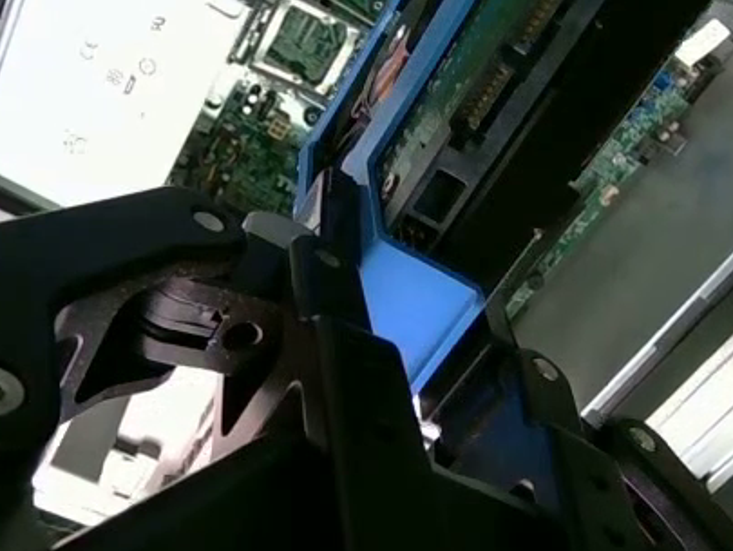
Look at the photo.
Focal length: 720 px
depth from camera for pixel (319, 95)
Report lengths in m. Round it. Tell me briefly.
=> Roughly 0.42 m from the viewpoint.
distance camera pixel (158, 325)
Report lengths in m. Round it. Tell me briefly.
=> About 0.10 m from the camera.
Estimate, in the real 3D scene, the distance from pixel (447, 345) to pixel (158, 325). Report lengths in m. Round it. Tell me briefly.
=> Close to 0.06 m.
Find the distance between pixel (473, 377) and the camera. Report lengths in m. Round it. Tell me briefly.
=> Looks like 0.13 m.
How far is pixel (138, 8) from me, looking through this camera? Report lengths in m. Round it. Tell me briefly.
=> About 0.27 m.
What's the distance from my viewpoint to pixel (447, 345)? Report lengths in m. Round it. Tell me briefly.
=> 0.14 m or so.
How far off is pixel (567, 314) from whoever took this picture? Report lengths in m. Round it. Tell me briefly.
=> Estimated at 0.45 m.
